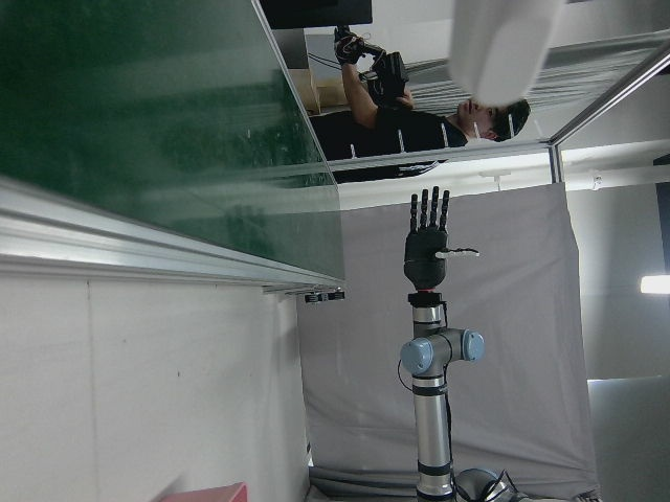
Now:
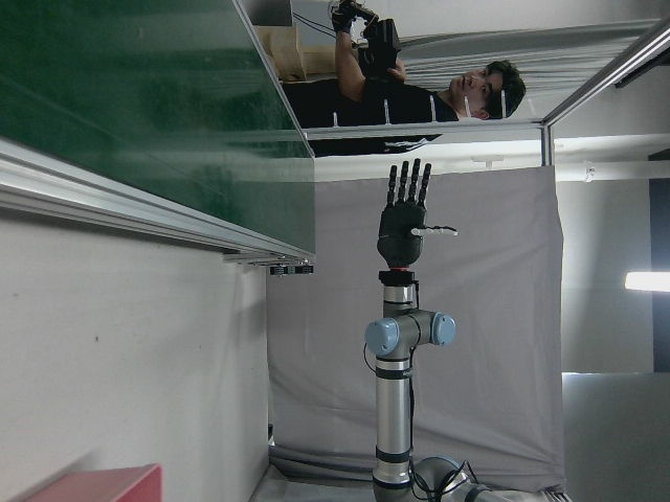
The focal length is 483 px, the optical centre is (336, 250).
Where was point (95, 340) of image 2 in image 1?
[178, 375]
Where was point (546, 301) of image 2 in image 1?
[567, 312]
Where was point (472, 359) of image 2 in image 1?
[500, 372]
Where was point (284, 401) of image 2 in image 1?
[320, 422]
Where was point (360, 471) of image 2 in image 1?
[398, 487]
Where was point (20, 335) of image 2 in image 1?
[129, 375]
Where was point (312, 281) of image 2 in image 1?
[342, 306]
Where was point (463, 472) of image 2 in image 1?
[502, 481]
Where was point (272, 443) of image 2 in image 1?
[311, 465]
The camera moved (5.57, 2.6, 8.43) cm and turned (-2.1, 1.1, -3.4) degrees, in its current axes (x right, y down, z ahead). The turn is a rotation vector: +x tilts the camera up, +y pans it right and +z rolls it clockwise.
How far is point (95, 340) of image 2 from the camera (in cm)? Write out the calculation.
In image 1: (178, 375)
Lens distortion: small
Corrected for the turn = (178, 375) rotated by (2.1, -1.1, 3.4) degrees = (162, 347)
Parallax in x = 162 - 95 = 67 px
Pixels from centre = 162 - 336 = -174 px
Depth = (focal length * move right - pixels from centre * move ahead) / parallax = (483 * 5.57 - (-174) * 8.43) / 67 = (2690.31 - (-1466.82)) / 67 = 4157.13 / 67 = 62.0 cm
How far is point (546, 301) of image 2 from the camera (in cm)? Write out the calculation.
In image 1: (567, 312)
Lens distortion: small
Corrected for the turn = (567, 312) rotated by (2.1, -1.1, 3.4) degrees = (551, 307)
Parallax in y = 307 - 301 = 6 px, too small to triangulate
Depth by eye ≈ 152.4 cm
